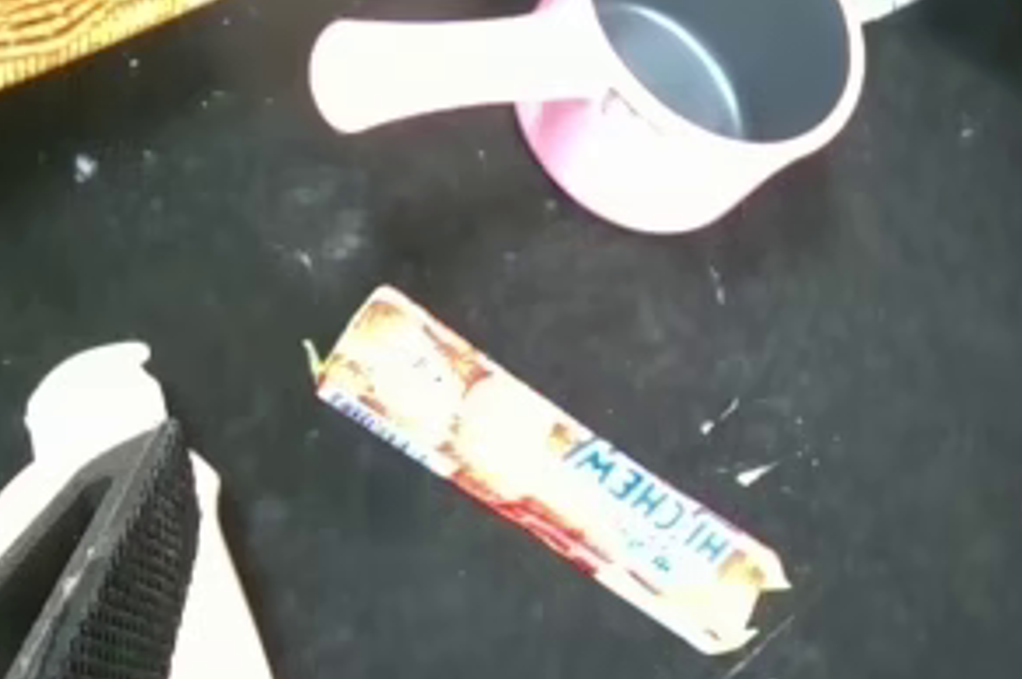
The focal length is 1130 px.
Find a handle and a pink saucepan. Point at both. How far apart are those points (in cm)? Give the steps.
Handle: at (390, 68), depth ≈ 24.1 cm
Pink saucepan: at (677, 68), depth ≈ 34.5 cm
Difference across the image ≈ 8.5 cm
Depth difference = 34.5 - 24.1 = 10.4 cm
Straight-line distance = √(difference across the image² + depth difference²) = √(8.5² + 10.4²) = 13.4 cm
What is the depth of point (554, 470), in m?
0.278
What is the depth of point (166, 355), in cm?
26.9
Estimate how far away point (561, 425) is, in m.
0.282
